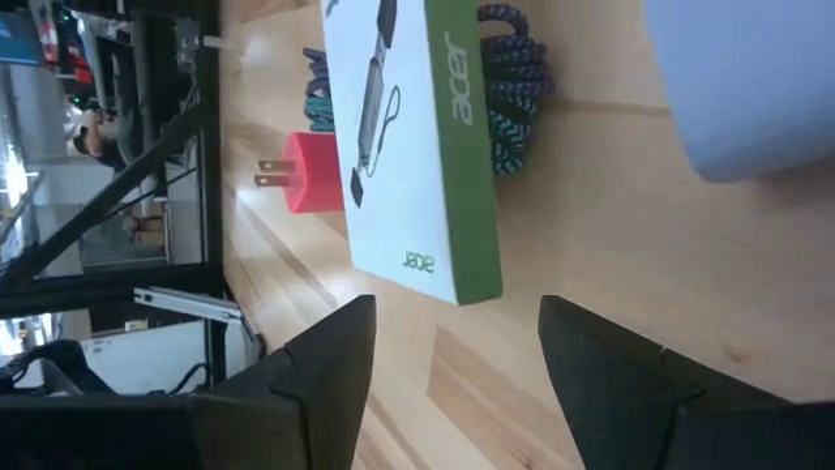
**Question:** The pale blue cube at column 749, row 80: lateral and vertical shift needed to align the TCP?
a) 40mm to the right; 56mm up b) 40mm to the left; 56mm up c) 40mm to the left; 56mm down d) 40mm to the right; 56mm down
**Answer:** a) 40mm to the right; 56mm up

**Question:** Depth estimate for the pale blue cube at column 749, row 80, please.
a) 39mm b) 64mm
**Answer:** b) 64mm

